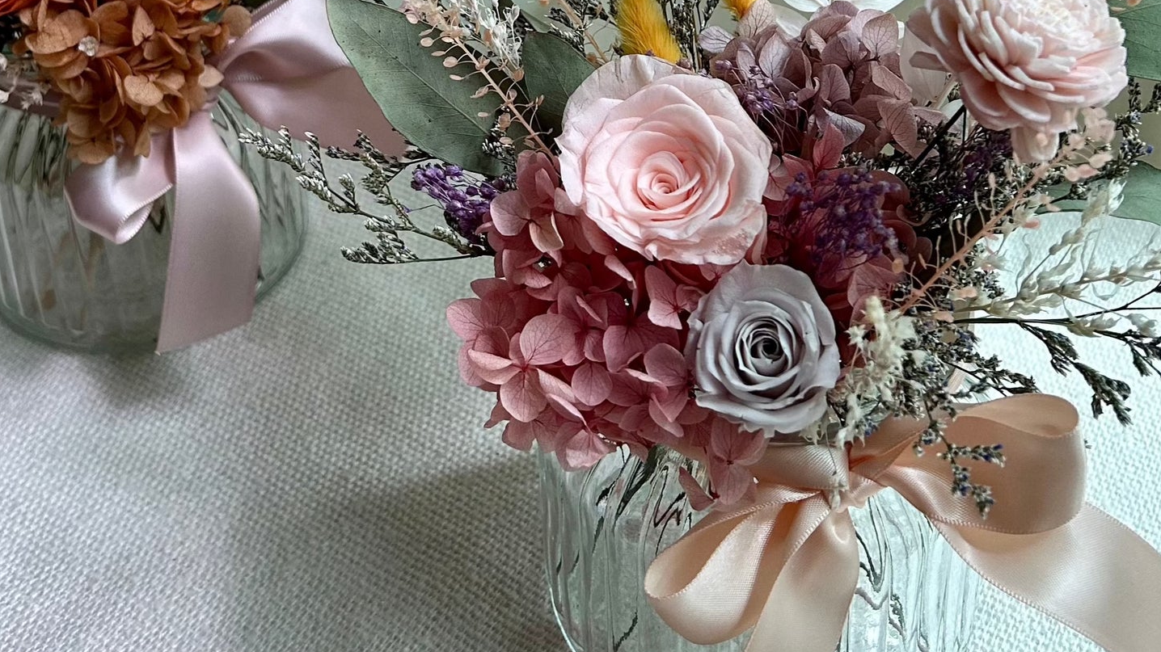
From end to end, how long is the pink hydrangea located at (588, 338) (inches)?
~3.0 inches
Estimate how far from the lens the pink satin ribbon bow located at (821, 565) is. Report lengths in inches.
~19.4 inches
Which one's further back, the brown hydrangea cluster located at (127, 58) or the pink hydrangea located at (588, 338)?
the brown hydrangea cluster
